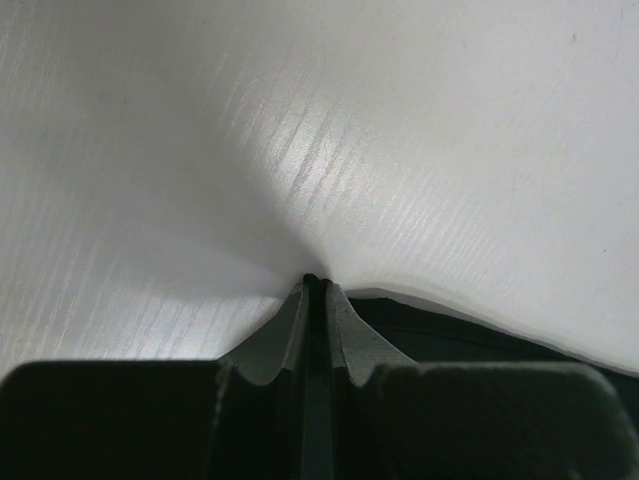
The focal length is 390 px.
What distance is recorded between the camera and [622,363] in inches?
9.89

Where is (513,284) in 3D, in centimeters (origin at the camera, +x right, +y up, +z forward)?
(9.1, -1.8, 18.5)

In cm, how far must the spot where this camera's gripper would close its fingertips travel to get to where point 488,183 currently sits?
7.9

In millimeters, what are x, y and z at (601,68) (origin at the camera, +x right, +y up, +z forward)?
(104, 66, 145)

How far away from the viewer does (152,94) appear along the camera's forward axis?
0.348 ft

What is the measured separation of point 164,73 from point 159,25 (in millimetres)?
11

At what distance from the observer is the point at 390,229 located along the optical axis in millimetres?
149

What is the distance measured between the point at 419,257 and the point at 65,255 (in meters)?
0.125

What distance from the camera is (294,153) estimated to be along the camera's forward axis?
0.411 feet

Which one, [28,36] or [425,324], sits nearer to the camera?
[28,36]

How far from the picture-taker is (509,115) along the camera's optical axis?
0.142 meters

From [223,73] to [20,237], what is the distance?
75 mm

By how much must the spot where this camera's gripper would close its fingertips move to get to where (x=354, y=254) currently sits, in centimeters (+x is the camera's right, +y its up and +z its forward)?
(1.4, 1.4, 0.1)

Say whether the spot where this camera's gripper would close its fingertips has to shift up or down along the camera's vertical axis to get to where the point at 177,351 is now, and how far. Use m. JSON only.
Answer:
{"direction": "down", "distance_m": 0.022}

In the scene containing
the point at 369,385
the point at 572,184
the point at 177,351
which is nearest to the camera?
the point at 369,385

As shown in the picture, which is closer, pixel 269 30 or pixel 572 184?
pixel 269 30

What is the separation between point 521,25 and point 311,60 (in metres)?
0.073

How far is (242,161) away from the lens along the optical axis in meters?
0.122

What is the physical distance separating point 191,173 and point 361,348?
74mm

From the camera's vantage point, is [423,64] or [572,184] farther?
[572,184]

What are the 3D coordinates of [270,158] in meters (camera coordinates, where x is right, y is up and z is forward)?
(-0.016, 0.028, 0.124)

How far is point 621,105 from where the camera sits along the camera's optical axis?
0.510 feet

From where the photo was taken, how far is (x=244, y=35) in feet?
0.348

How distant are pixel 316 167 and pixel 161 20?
5.9 centimetres

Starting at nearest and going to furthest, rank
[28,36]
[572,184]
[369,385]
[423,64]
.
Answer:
[369,385]
[28,36]
[423,64]
[572,184]

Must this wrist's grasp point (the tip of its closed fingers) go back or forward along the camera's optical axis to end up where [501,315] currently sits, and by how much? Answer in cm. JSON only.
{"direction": "forward", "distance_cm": 4.4}

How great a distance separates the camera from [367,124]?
128mm
